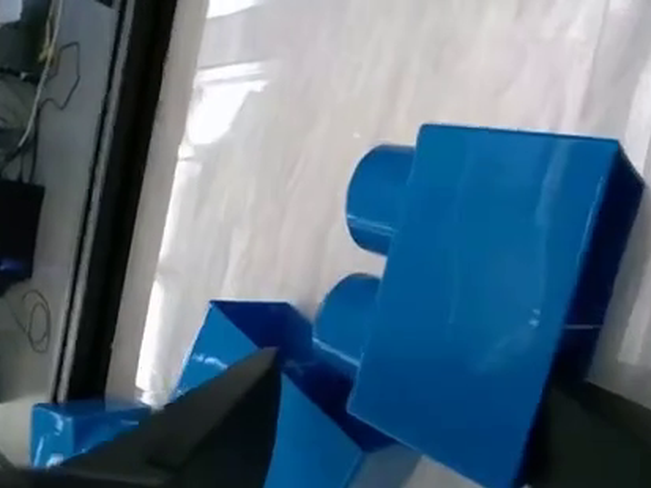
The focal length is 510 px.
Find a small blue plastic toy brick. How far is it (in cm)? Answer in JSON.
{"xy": [495, 210], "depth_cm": 8.6}
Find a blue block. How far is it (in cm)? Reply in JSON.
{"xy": [76, 425], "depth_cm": 18.3}
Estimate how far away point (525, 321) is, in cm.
8.2
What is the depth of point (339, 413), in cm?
11.1
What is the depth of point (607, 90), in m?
0.113
